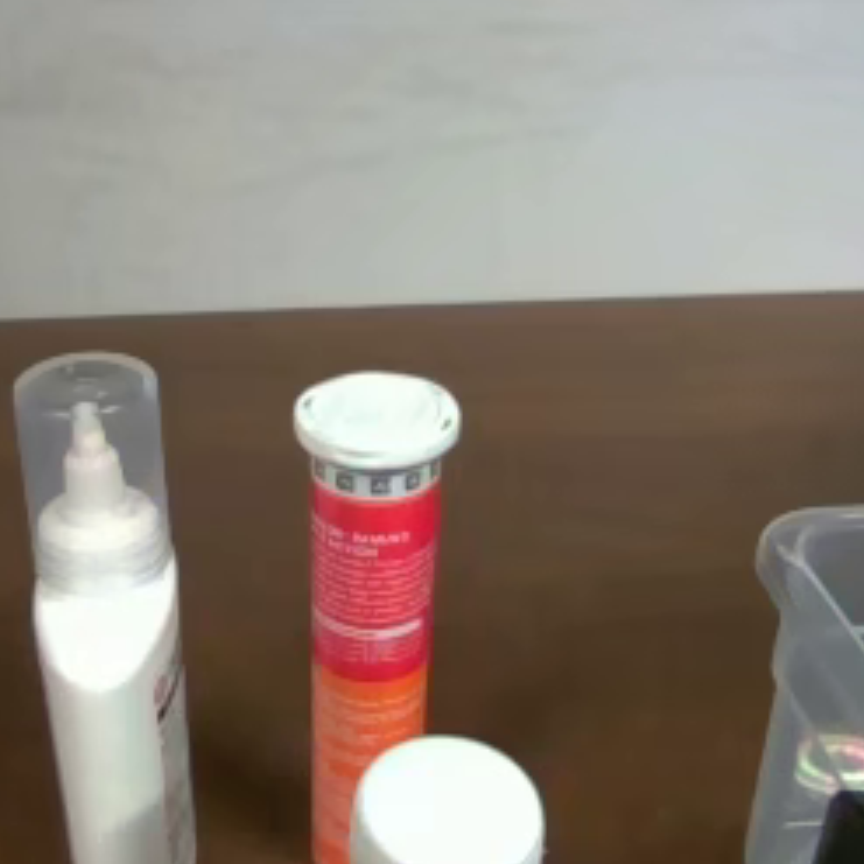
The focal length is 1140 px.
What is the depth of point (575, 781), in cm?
32.9
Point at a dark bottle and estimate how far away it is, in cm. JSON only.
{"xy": [449, 820], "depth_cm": 17.5}
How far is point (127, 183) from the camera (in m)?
0.592
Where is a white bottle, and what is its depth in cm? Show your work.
Position in the image: (106, 592)
Opposite edges: (41, 657), (177, 646)
Apparent span = √((177 − 41)² + (657 − 646)²) = 136 px
Real span ≈ 2.9 cm
Distance = focal length × real span / apparent span = 1140 × 2.9 / 136 = 24.3 cm
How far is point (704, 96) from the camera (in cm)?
57.6
